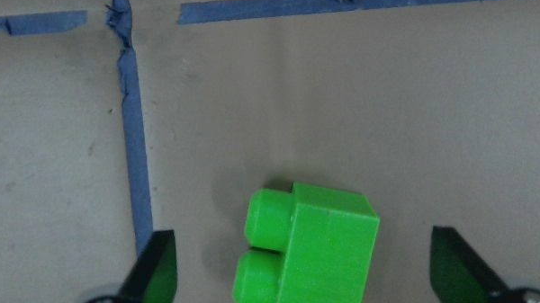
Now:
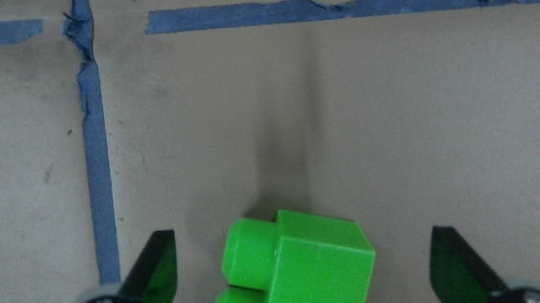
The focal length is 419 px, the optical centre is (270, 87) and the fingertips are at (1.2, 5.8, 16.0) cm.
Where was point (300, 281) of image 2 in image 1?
[313, 243]
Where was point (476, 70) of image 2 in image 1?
[475, 58]
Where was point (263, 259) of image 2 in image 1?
[280, 224]
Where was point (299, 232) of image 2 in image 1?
[312, 201]
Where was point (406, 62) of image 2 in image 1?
[411, 50]
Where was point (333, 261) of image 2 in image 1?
[342, 225]
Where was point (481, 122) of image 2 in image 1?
[479, 106]
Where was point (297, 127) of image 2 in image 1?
[312, 109]
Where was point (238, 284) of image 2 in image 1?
[259, 246]
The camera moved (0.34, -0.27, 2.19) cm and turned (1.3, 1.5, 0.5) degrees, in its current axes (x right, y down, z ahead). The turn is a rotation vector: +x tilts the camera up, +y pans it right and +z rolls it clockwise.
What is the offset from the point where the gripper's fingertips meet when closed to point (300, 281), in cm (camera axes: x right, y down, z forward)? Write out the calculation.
Match in image 1: (313, 243)
Lens distortion: small
Corrected for the turn = (313, 243) rotated by (-1.3, -1.5, -0.5) degrees = (304, 253)
Disparity in y = 253 - 281 = -28 px
Pixels from centre = 253 - 87 = 166 px
Depth = (focal length * move down - pixels from centre * move ahead) / disparity = (419 * (-0.27) - 166 * 2.19) / (-28) = (-113.13 - 363.54) / (-28) = -476.67 / (-28) = 17.0 cm
Right of the camera = (x - centre x) * depth / focal length = (300 - 270) * 17.0 / 419 = 1.2 cm
Down from the camera = (y - centre y) * depth / focal length = (281 - 87) * 17.0 / 419 = 7.9 cm
Offset = (right, down, depth) - fingertips = (1.2, 7.9, 17.0) - (1.2, 5.8, 16.0) = (0.0, 2.1, 1.0) cm
Between the fingers? no
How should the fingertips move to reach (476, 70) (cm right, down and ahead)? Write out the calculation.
Match in image 1: (475, 58)
Lens distortion: small
Corrected for the turn = (475, 58) rotated by (-1.3, -1.5, -0.5) degrees = (461, 66)
Disparity in x = 461 - 476 = -15 px
Pixels from centre = 461 - 270 = 191 px
Depth = (focal length * move right - pixels from centre * move ahead) / disparity = (419 * 0.34 - 191 * 2.19) / (-15) = (142.46 - 418.29) / (-15) = -275.83 / (-15) = 18.4 cm
Right of the camera = (x - centre x) * depth / focal length = (476 - 270) * 18.4 / 419 = 9.0 cm
Down from the camera = (y - centre y) * depth / focal length = (70 - 87) * 18.4 / 419 = -0.7 cm
Offset = (right, down, depth) - fingertips = (9.0, -0.7, 18.4) - (1.2, 5.8, 16.0) = (7.8, -6.5, 2.4) cm
Between the fingers? no
